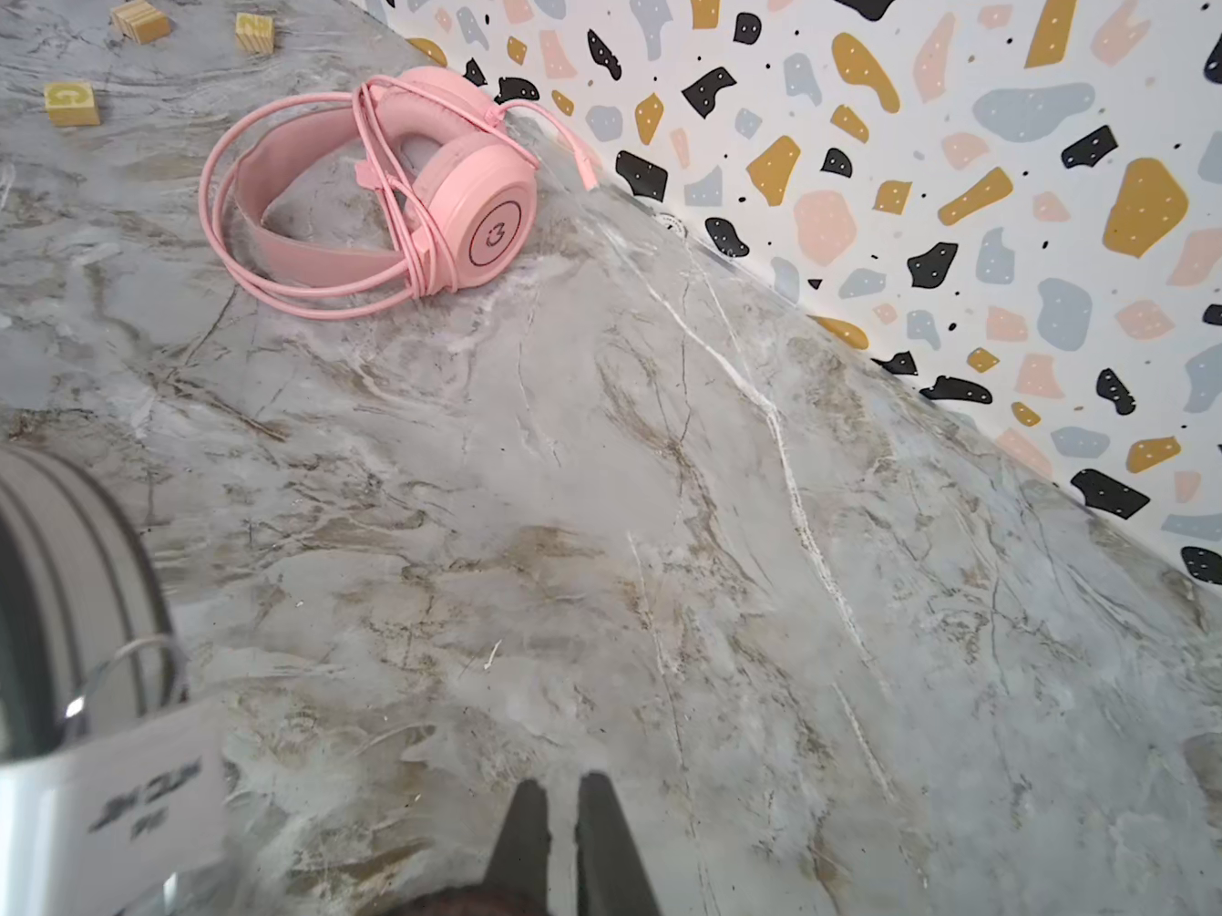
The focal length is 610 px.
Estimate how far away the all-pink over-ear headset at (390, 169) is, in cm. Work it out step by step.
Physical size ≈ 16.2 cm
Edges: (369, 80), (421, 297)
Apparent size = √((421 - 369)² + (297 - 80)²) = 223 px
Depth = focal length · physical size / apparent size = 610 · 16.2 / 223 = 44.3 cm
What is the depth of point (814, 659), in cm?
40.0
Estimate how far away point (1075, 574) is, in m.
0.49
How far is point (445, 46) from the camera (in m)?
0.62
